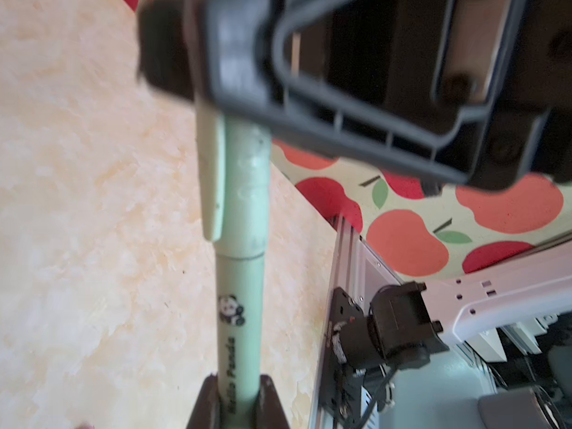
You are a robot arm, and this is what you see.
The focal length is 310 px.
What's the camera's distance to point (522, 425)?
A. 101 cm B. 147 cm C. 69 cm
C. 69 cm
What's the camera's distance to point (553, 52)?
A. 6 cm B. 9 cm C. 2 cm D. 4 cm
B. 9 cm
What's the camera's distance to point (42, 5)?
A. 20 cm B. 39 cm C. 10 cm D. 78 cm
B. 39 cm
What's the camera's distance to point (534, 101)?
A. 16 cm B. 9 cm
B. 9 cm
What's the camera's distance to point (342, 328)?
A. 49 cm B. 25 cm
A. 49 cm
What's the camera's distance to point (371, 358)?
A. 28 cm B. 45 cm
B. 45 cm
